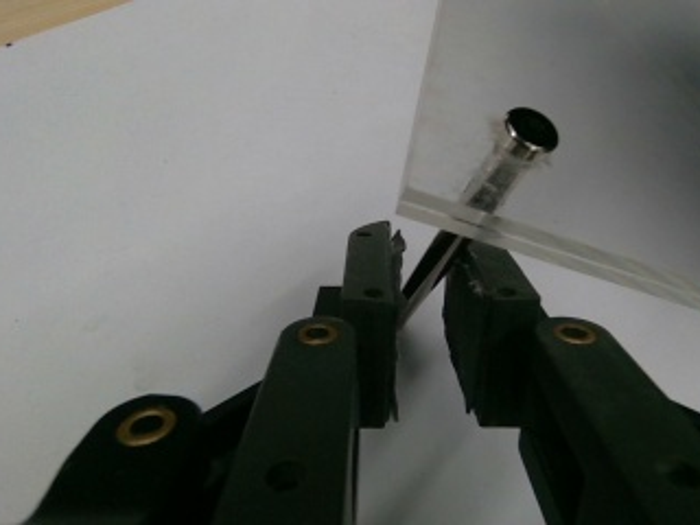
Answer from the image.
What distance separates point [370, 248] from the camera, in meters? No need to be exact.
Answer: 0.09 m
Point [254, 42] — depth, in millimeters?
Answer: 190 mm
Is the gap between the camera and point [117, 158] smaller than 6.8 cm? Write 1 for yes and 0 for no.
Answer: 0
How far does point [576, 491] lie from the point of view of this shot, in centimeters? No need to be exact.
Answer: 6 cm
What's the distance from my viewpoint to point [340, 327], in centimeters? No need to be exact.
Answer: 7 cm
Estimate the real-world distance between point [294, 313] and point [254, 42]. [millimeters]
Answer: 122 mm
